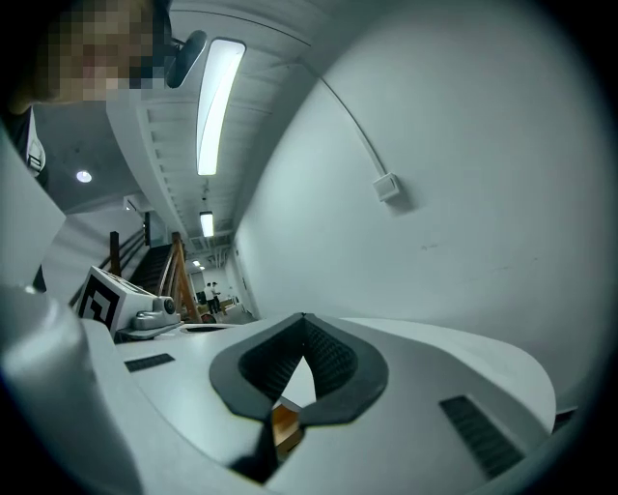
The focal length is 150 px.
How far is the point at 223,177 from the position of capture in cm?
181.4

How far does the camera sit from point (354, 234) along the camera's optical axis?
2.389 ft

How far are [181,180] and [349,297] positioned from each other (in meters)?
2.35

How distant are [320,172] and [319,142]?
191mm

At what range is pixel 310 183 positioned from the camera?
919 mm

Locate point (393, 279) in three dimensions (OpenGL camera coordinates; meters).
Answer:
(0.389, -0.158, -0.599)

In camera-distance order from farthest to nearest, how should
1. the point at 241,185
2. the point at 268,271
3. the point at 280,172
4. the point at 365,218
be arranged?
the point at 241,185
the point at 268,271
the point at 280,172
the point at 365,218

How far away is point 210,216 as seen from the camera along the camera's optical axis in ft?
6.85

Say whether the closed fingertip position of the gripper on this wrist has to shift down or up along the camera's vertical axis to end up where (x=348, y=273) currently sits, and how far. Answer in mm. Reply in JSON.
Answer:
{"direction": "down", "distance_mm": 108}

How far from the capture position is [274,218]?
56.55 inches

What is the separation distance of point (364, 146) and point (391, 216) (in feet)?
1.13

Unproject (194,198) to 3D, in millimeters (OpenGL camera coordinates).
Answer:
(-1841, 755, -1968)

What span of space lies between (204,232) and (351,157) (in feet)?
9.96

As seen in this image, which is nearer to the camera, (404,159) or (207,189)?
(404,159)

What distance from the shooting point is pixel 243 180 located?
2.05 meters

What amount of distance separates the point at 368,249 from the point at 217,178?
7.066 ft

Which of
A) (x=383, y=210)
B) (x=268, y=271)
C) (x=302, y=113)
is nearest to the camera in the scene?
(x=383, y=210)

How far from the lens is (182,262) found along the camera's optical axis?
7.571 ft

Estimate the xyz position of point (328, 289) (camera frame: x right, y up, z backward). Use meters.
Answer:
(0.145, -0.308, -0.978)

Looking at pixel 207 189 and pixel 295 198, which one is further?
pixel 207 189

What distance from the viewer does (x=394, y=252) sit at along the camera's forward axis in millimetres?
578

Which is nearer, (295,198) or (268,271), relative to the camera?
(295,198)

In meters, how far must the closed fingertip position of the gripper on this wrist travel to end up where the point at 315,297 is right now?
1.09

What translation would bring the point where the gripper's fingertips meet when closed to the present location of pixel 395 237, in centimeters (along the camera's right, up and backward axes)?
(37.8, 8.6, -45.7)

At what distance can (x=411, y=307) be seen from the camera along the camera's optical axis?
537 millimetres

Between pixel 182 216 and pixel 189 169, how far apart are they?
1.33 metres

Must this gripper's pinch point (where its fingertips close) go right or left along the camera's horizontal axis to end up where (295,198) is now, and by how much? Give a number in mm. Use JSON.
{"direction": "left", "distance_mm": 83}
